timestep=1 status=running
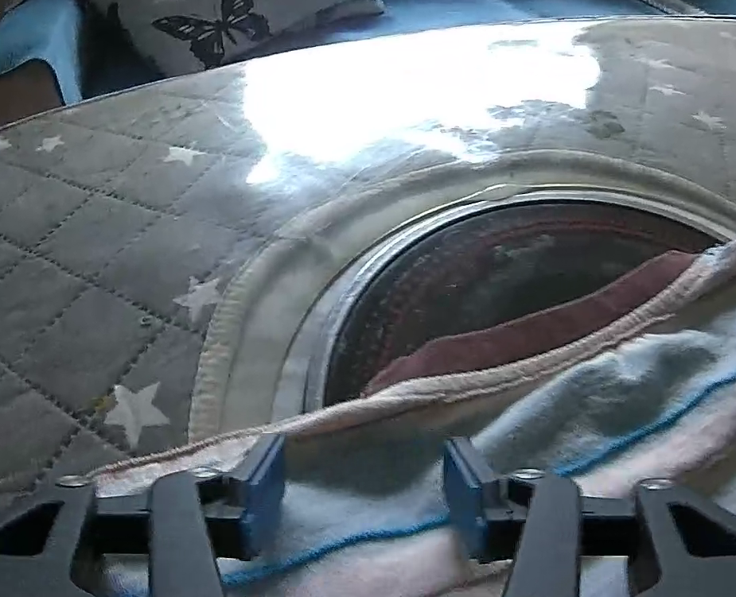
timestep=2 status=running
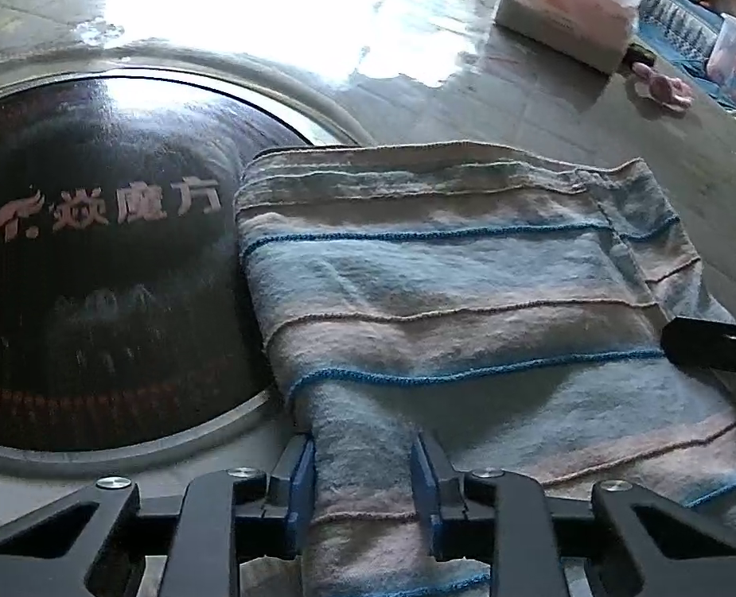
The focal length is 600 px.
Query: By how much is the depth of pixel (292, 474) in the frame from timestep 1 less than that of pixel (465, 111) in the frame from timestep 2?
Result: 17.7 centimetres.
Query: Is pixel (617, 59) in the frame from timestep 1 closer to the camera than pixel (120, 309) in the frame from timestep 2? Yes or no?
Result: No.
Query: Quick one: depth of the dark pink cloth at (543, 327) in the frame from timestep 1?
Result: 21.9 centimetres.
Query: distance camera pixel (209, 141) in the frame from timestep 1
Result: 33.0 centimetres.
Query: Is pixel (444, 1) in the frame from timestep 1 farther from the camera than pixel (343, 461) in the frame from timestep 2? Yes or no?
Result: Yes.
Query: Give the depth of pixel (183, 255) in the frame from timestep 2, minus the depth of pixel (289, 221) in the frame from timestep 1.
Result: -5.3 centimetres.
